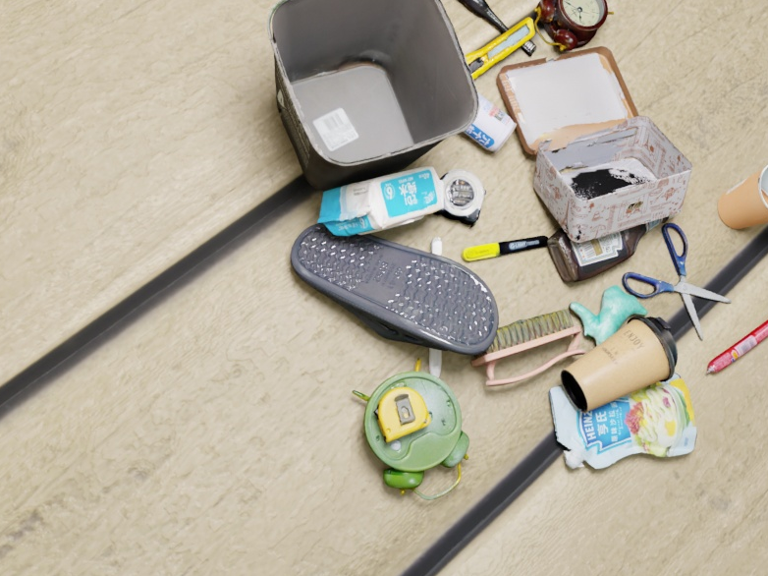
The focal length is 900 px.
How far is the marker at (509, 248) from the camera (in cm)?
118.3
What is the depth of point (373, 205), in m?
1.046
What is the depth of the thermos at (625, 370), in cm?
114.9
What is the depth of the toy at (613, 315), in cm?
120.1
